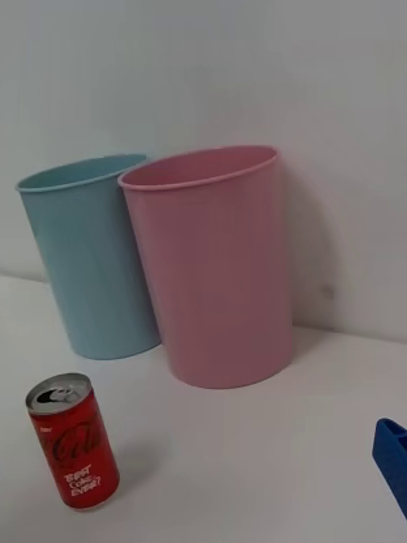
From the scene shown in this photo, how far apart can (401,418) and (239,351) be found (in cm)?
16.2

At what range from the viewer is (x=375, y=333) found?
1.924ft

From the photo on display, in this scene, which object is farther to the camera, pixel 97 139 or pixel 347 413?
pixel 97 139

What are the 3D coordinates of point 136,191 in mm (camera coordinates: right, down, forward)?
(-63, -74, 481)

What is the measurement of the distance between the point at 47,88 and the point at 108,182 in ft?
0.843

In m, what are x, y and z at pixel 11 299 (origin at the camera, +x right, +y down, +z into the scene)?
(-0.334, 0.049, 0.877)

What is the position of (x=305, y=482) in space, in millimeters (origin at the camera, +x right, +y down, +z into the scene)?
(82, 169, 405)

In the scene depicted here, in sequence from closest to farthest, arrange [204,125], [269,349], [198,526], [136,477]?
[198,526] → [136,477] → [269,349] → [204,125]

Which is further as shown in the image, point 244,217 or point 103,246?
point 103,246

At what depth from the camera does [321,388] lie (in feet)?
1.688

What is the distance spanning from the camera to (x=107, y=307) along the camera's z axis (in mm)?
609

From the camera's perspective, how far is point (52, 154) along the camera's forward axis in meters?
0.770

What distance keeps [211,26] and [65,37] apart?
224 millimetres

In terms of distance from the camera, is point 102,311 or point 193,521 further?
point 102,311

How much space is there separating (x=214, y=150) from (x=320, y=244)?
0.158 m

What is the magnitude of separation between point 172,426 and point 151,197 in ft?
0.724

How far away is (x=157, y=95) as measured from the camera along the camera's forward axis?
2.040 feet

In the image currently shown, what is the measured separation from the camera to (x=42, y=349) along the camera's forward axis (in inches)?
27.04

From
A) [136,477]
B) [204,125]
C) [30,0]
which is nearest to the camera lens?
[136,477]

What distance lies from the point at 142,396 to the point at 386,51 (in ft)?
1.344

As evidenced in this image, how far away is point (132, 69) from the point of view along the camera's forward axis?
0.625 m

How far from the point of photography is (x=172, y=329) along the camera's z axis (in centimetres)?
54.1

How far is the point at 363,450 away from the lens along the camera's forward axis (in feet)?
1.403
